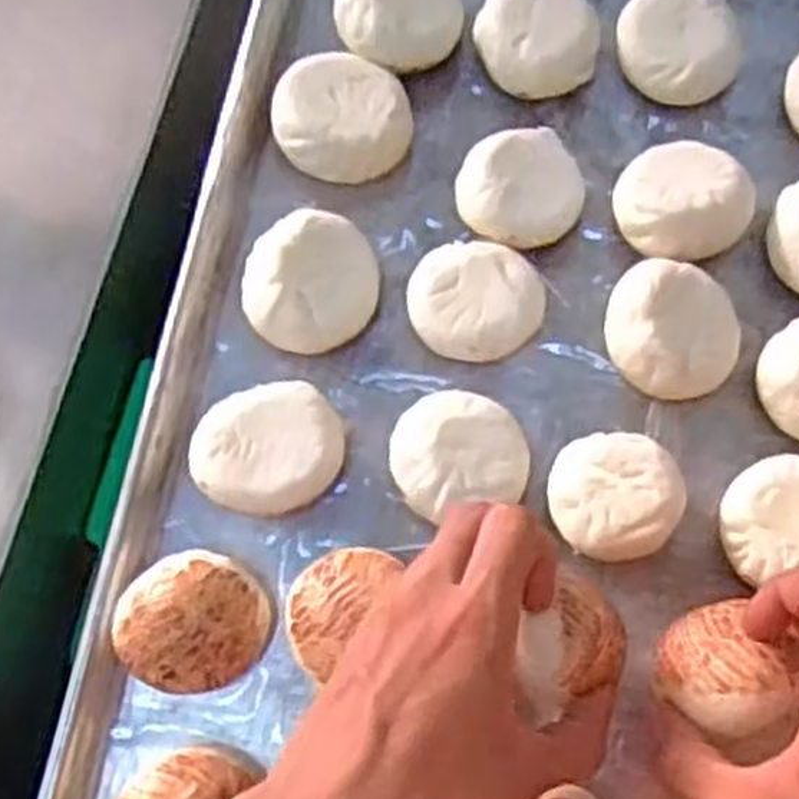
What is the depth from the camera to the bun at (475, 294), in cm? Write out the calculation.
Edge pixels: (406, 301), (546, 301)
Physical span across the view ≈ 6.0 cm
Apparent span = 546 - 406 = 140 px
Focal length ≈ 1140 px
Depth = focal length · physical span / apparent span = 1140 · 6.0 / 140 = 48.9 cm
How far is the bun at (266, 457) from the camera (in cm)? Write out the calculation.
Edge pixels: (188, 451), (345, 451)
Physical span across the view ≈ 6.6 cm
Apparent span = 345 - 188 = 157 px
Depth = focal length · physical span / apparent span = 1140 · 6.6 / 157 = 47.9 cm
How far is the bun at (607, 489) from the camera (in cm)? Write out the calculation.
Edge pixels: (546, 495), (687, 495)
Physical span across the view ≈ 5.9 cm
Apparent span = 687 - 546 = 141 px
Depth = focal length · physical span / apparent span = 1140 · 5.9 / 141 = 47.7 cm
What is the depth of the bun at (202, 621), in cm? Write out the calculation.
Edge pixels: (111, 622), (273, 621)
Physical span across the view ≈ 6.6 cm
Apparent span = √((273 - 111)² + (622 - 621)²) = 162 px
Depth = focal length · physical span / apparent span = 1140 · 6.6 / 162 = 46.4 cm
